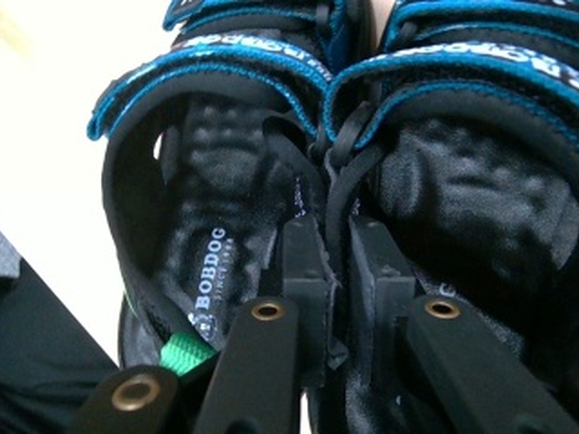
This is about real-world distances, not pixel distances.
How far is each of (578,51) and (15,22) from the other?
0.291 meters

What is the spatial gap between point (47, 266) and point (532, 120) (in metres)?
0.240

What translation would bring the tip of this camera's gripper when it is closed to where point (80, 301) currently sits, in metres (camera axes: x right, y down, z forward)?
(-0.126, 0.040, 0.105)

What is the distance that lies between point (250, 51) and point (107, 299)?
16.9 cm

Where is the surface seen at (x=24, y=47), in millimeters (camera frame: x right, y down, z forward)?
(-159, -102, 239)

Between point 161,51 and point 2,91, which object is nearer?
point 161,51

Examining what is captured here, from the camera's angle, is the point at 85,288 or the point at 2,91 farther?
the point at 2,91

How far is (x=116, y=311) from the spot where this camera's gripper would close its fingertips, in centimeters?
14.9

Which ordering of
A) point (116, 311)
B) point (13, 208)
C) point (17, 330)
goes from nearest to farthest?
point (116, 311) → point (13, 208) → point (17, 330)

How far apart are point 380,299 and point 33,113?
0.804 feet

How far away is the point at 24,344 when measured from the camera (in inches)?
11.93

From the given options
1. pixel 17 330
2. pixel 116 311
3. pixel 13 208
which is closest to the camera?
pixel 116 311

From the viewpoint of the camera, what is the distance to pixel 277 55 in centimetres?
9.5

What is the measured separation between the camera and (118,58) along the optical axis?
0.727 feet

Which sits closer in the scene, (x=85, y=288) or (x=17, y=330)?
(x=85, y=288)

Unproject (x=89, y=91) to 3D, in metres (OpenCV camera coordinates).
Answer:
(-0.113, -0.071, 0.224)

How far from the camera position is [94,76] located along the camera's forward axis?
22.4 centimetres

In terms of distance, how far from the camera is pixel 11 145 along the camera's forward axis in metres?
0.236

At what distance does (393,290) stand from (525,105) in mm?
46

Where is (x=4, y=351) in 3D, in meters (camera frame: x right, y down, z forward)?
(-0.220, 0.104, 0.308)

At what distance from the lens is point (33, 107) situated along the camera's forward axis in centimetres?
23.4

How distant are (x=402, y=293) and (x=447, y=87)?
0.146 feet

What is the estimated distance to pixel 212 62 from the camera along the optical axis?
97 millimetres

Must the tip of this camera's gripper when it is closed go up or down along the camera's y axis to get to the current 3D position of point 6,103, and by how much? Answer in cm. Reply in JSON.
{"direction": "up", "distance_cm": 7.5}

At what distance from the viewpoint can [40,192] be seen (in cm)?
22.8

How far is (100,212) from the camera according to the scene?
0.217 m
